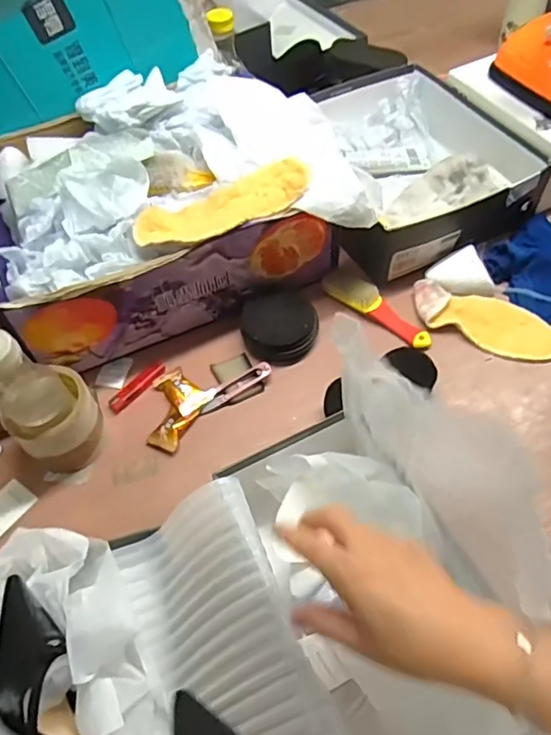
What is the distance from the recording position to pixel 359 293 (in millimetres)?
719

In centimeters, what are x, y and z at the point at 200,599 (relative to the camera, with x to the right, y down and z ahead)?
(-6.4, 19.8, 48.7)

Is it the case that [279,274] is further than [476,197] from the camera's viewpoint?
No

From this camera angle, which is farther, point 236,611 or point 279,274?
point 279,274

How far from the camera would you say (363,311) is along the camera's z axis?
0.710m

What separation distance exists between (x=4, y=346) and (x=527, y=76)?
71.8cm

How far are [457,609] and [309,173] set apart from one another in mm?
476

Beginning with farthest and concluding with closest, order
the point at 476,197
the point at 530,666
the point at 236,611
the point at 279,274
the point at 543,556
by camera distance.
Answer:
the point at 476,197 > the point at 279,274 > the point at 236,611 > the point at 543,556 > the point at 530,666

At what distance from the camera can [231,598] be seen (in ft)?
1.537

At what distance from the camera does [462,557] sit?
46.2cm

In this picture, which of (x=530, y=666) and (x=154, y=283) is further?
(x=154, y=283)

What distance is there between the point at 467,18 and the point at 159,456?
40.89 inches

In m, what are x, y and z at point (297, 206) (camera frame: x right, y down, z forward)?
(0.024, -0.178, 0.629)

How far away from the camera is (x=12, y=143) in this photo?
0.738 meters

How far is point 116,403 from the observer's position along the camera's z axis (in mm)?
665

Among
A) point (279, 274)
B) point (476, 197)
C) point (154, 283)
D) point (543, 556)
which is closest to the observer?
point (543, 556)

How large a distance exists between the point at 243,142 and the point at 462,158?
0.312m

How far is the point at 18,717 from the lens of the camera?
0.427 metres

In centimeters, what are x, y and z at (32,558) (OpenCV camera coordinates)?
(-22.4, 17.5, 52.3)

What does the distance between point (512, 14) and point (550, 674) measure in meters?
1.070

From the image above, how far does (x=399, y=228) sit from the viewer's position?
2.605ft

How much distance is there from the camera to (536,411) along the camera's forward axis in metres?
0.634

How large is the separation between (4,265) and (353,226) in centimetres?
38.9
